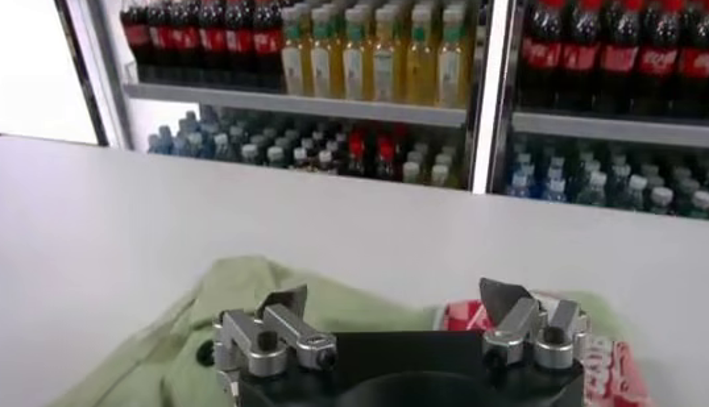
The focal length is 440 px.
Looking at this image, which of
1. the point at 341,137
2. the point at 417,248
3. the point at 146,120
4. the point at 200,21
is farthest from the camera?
the point at 146,120

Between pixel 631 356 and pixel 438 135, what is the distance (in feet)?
3.19

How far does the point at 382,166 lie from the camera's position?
1.05 m

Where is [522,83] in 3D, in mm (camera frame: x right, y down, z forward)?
(353, -252, 889)

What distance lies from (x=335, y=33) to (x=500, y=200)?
2.297 ft

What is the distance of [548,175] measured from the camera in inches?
39.53

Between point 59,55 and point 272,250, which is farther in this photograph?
point 59,55

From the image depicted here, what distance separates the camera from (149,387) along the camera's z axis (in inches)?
10.04

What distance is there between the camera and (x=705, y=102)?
0.80m

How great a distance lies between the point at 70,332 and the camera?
0.999 ft

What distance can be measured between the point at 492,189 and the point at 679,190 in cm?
42.8

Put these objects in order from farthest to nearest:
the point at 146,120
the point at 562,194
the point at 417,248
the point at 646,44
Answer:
1. the point at 146,120
2. the point at 562,194
3. the point at 646,44
4. the point at 417,248

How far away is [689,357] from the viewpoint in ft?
0.85

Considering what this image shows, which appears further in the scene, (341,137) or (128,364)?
(341,137)

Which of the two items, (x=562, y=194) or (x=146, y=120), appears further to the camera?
(x=146, y=120)

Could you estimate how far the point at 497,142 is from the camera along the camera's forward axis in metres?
0.82

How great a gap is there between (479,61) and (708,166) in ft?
2.17

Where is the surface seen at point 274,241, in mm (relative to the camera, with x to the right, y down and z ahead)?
(-69, 33, 389)

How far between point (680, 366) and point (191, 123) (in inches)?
52.25

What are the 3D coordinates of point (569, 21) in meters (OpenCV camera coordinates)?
(0.425, -0.359, 0.824)

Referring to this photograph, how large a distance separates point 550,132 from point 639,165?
12.46 inches

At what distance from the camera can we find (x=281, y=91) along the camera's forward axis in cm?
106.6

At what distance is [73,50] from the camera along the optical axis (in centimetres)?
107.1
